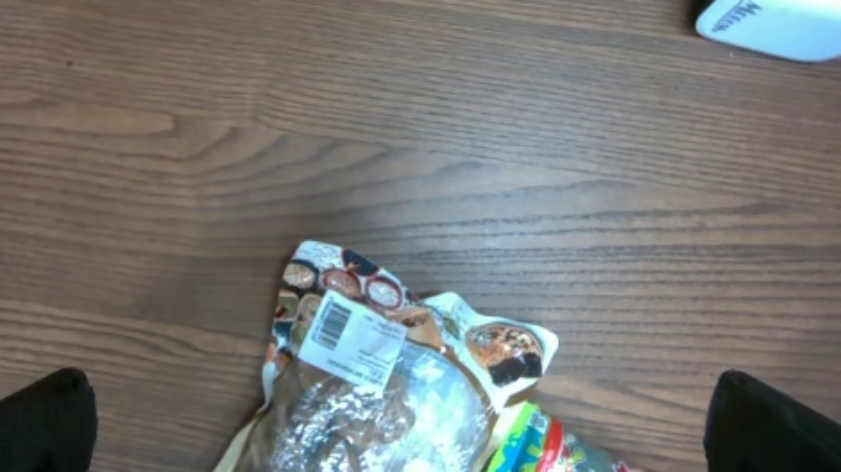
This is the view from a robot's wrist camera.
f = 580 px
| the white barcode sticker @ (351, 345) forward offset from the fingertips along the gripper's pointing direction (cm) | 16.9 |
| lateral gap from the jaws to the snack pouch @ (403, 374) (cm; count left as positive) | -0.5 |
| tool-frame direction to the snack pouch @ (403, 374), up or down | down |
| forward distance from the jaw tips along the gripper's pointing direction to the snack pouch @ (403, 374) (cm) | 16.1 |
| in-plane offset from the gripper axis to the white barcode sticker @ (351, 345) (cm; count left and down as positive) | 2.2, 13.2 |
